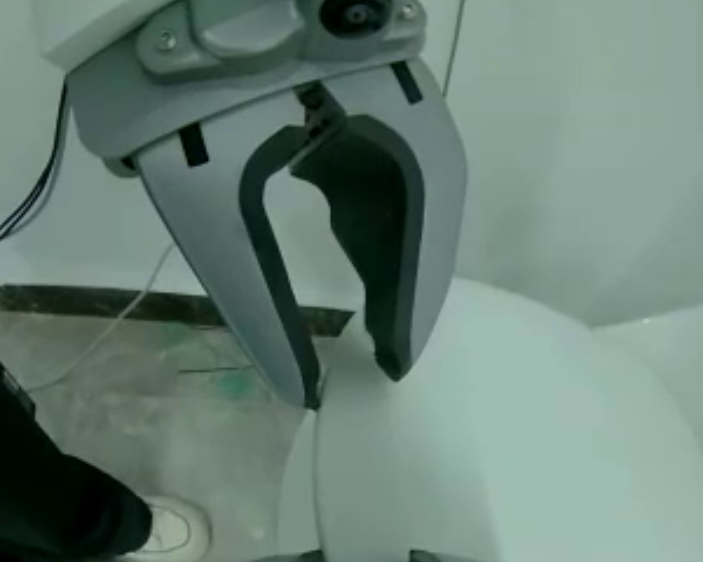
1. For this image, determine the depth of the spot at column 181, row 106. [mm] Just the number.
91
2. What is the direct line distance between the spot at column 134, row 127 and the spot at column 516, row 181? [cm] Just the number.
64.1
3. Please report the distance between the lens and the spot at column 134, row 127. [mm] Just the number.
89
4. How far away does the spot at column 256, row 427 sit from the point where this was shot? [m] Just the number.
0.608
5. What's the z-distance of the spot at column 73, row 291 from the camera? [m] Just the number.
0.640
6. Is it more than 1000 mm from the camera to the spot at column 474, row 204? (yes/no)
no
